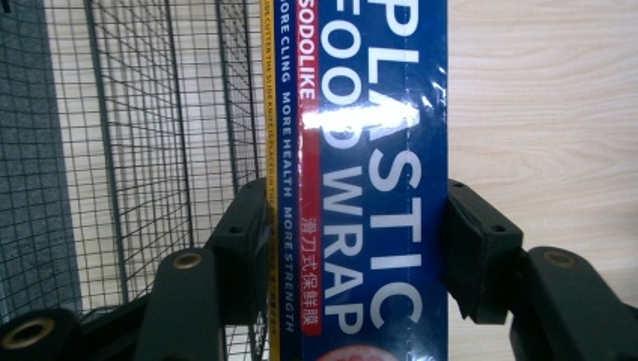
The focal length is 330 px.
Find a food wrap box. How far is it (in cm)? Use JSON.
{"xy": [355, 51], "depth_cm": 7.9}
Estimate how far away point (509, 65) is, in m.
0.363
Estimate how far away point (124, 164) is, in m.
0.335
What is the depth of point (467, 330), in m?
0.390
